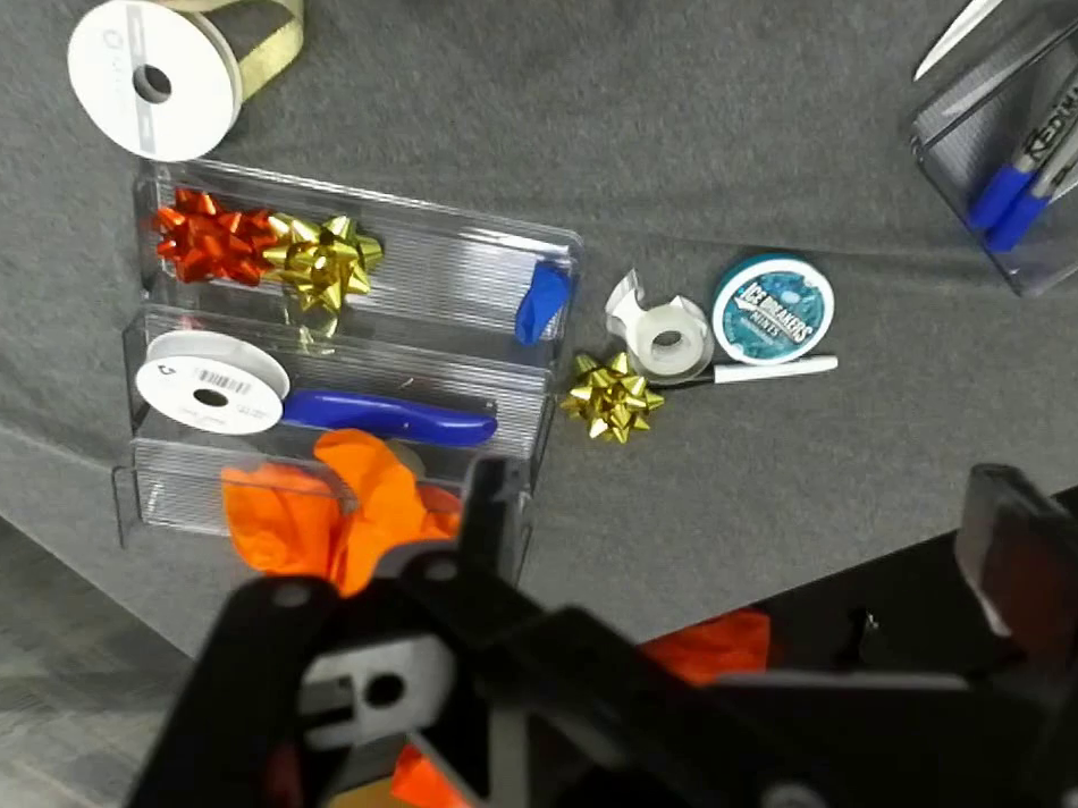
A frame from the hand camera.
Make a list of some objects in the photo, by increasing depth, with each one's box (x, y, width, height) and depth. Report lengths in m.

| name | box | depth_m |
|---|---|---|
| blue plastic handle | [968, 165, 67, 64] | 0.484 |
| red gift bow | [155, 188, 123, 98] | 0.487 |
| blue plastic handle | [986, 192, 65, 60] | 0.500 |
| gold gift bow | [261, 213, 123, 105] | 0.506 |
| orange cloth | [221, 430, 240, 166] | 0.519 |
| clear plastic organizer | [135, 161, 447, 206] | 0.532 |
| teal mint tin | [711, 253, 123, 111] | 0.537 |
| blue plastic handle | [281, 390, 216, 57] | 0.549 |
| clear plastic tray | [115, 162, 466, 416] | 0.552 |
| clear tape roll | [605, 270, 109, 115] | 0.567 |
| gold gift bow | [561, 352, 104, 92] | 0.574 |

